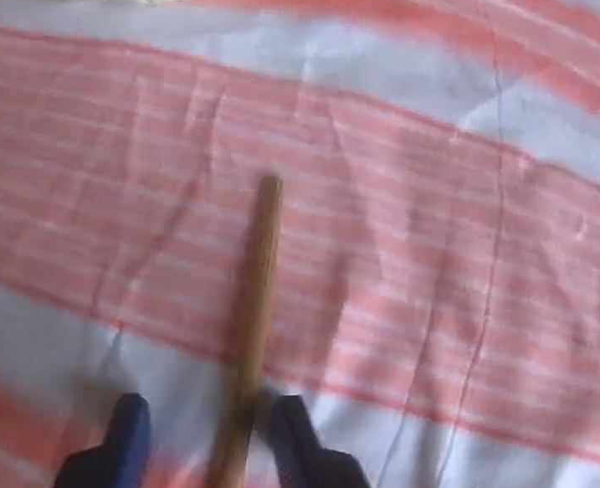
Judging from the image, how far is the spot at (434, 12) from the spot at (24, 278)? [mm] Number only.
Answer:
157
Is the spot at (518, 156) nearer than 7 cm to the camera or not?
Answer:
No
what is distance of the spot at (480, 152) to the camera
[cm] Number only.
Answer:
14.8
